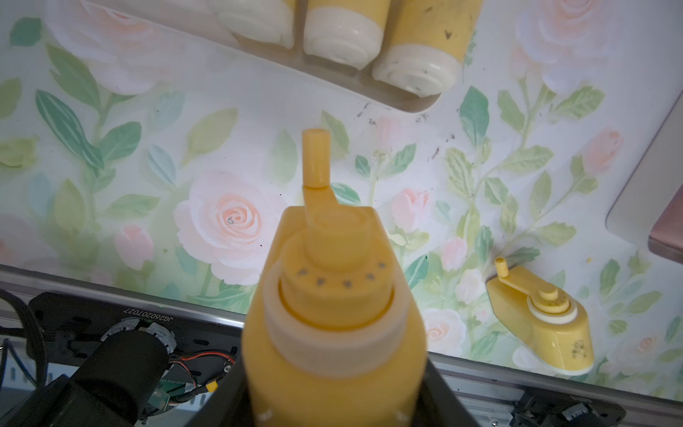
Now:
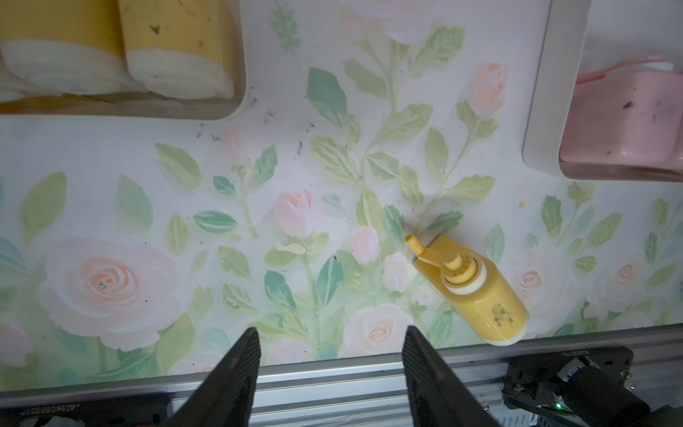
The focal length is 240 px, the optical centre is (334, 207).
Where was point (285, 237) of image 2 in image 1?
[393, 226]
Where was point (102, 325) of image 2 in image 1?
[217, 255]
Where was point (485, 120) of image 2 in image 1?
[589, 178]
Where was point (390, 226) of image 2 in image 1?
[480, 245]
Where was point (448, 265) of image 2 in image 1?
[544, 295]
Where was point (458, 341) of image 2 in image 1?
[493, 360]
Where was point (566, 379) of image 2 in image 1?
[569, 418]
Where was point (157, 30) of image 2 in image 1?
[448, 36]
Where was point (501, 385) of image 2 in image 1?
[511, 408]
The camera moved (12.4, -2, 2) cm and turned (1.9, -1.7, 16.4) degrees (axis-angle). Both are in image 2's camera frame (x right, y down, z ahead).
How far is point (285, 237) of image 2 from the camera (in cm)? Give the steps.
Same point in image 1: (393, 226)
Lens distortion: small
Corrected for the turn = (393, 226) rotated by (-1.9, 1.7, -16.4) degrees = (405, 215)
Shift in x = 405 - 285 = 120 px
Pixels from centre = 405 - 334 = 71 px
Depth = (focal length * move right - pixels from centre * move ahead) / shift = (240 * 12.4 - 71 * 2) / 120 = (2976 - 142) / 120 = 2834 / 120 = 23.6 cm
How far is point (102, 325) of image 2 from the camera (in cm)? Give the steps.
Same point in image 1: (217, 255)
Lens distortion: small, but non-square pixels can throw off triangulation
Estimated depth ≈ 22.4 cm
